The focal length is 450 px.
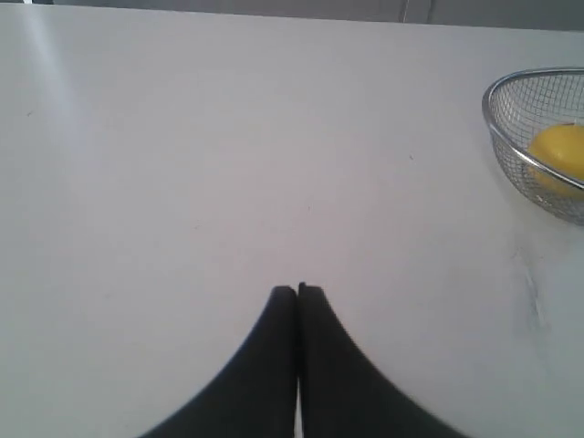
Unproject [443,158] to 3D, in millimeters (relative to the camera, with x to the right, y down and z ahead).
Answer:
(141, -37, 413)

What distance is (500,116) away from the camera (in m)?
0.41

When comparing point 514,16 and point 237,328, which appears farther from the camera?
point 514,16

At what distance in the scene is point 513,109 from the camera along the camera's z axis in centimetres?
41.4

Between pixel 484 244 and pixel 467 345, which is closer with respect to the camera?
pixel 467 345

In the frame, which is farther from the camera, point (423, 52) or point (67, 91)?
point (423, 52)

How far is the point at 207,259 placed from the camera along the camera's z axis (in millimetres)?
300

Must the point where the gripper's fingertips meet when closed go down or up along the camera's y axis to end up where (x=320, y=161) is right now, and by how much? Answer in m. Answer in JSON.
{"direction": "up", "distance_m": 0.064}

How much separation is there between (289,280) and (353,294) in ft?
0.14

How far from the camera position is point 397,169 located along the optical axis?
1.298ft

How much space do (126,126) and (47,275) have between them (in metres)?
0.18

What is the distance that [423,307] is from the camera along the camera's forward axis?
0.28 m

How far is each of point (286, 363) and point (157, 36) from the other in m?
0.59

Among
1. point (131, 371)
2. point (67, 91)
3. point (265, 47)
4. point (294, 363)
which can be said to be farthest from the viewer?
point (265, 47)

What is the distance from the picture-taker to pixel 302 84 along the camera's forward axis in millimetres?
513

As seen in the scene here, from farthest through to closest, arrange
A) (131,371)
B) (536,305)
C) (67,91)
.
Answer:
1. (67,91)
2. (536,305)
3. (131,371)

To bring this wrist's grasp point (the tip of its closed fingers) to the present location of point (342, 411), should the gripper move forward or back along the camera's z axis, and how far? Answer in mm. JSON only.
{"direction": "back", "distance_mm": 55}

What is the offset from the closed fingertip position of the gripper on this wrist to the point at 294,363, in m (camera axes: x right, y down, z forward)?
(-0.001, 0.000, -0.032)

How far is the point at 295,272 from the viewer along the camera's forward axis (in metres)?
0.30

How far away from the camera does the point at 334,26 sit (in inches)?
26.12

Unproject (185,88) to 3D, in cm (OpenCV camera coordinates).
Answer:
(-11.3, -11.8, 48.6)

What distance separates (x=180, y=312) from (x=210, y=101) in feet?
0.86

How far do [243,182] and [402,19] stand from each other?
690 millimetres

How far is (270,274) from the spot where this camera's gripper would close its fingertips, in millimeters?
175

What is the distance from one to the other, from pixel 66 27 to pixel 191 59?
0.19m

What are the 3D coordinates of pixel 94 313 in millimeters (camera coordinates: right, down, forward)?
(-114, 67, 263)

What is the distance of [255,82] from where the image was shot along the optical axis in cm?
50.8
